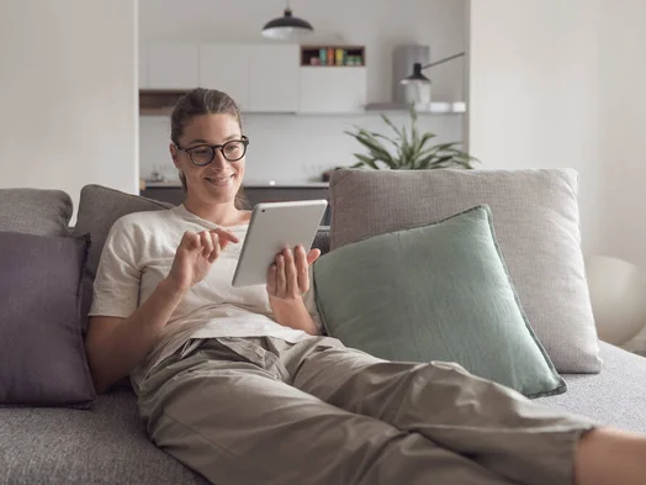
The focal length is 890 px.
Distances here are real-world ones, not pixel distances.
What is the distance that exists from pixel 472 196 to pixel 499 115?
113 inches

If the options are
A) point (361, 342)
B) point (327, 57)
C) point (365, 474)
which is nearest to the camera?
point (365, 474)

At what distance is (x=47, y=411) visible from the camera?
5.87ft

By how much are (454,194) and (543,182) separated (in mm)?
251

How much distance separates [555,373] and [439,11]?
23.4ft

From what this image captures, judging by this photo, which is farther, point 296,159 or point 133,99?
point 296,159

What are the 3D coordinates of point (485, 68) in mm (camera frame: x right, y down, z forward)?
(912, -978, 5003)

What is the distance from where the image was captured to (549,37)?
16.4ft

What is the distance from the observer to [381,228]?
2240 millimetres

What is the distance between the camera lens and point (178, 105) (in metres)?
2.13

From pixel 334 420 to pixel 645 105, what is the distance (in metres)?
4.30

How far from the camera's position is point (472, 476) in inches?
44.7

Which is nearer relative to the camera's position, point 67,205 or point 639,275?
point 67,205

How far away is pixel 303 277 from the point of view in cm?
194

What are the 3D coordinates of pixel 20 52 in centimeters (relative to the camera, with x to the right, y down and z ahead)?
(-159, -100, 469)

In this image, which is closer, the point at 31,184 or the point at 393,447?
the point at 393,447

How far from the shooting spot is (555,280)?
7.33ft

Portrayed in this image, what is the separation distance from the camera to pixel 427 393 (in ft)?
4.40

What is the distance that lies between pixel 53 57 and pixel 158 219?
2960 mm

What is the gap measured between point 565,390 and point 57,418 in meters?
1.10

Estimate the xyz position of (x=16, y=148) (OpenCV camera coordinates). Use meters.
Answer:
(-1.62, -0.50, 4.72)

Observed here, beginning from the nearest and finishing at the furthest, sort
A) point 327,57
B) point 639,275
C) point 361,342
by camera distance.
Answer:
point 361,342, point 639,275, point 327,57

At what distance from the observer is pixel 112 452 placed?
1527 mm
